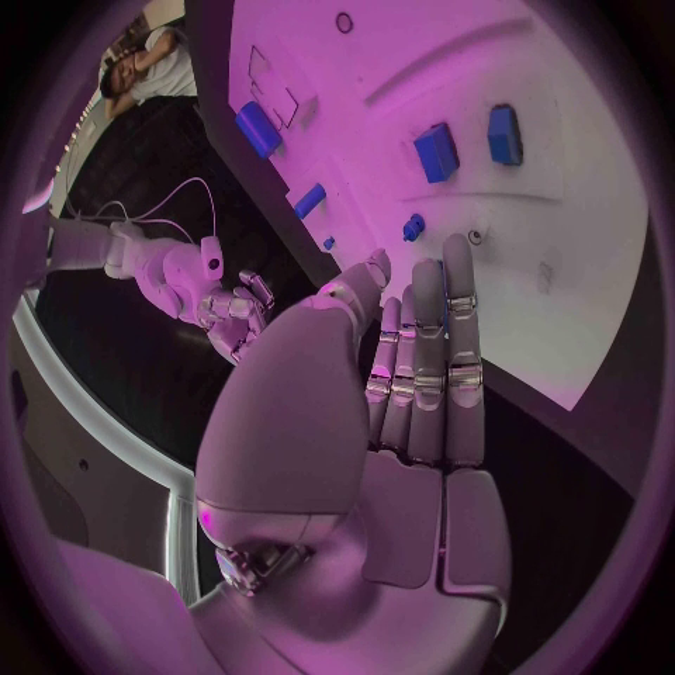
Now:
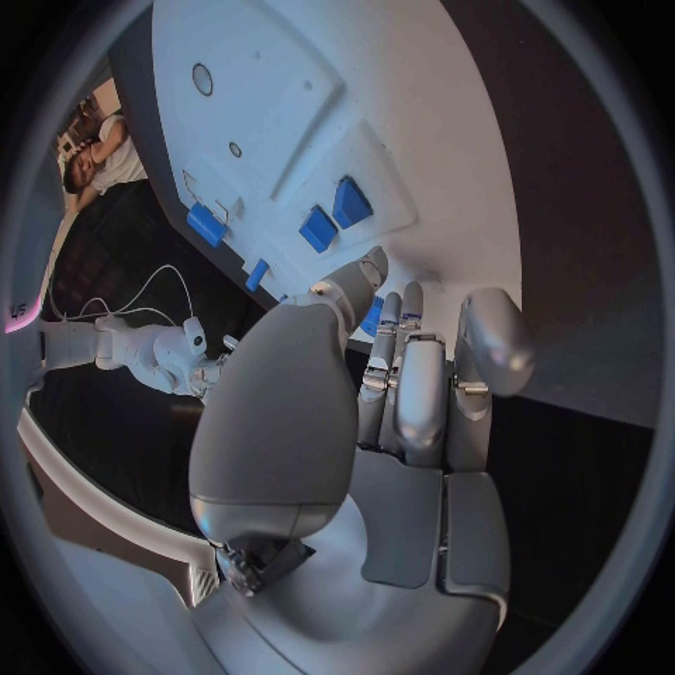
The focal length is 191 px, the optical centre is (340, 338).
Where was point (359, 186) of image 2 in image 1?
[519, 124]
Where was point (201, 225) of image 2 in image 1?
[252, 129]
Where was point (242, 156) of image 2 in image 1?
[352, 33]
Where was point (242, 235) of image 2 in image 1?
[300, 151]
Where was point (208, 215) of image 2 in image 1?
[263, 119]
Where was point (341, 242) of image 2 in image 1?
[456, 183]
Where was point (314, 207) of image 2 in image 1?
[439, 124]
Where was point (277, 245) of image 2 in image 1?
[348, 170]
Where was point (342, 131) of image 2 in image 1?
[515, 56]
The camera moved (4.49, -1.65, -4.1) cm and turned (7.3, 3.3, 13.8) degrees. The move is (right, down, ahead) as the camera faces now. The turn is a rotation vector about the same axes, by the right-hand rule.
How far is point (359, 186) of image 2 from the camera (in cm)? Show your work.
Match in image 1: (519, 124)
Lens distortion: too large to triangulate
Estimated depth: about 9.4 cm
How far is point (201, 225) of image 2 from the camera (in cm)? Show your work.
Match in image 1: (252, 129)
Lens distortion: too large to triangulate
Estimated depth: about 21.3 cm
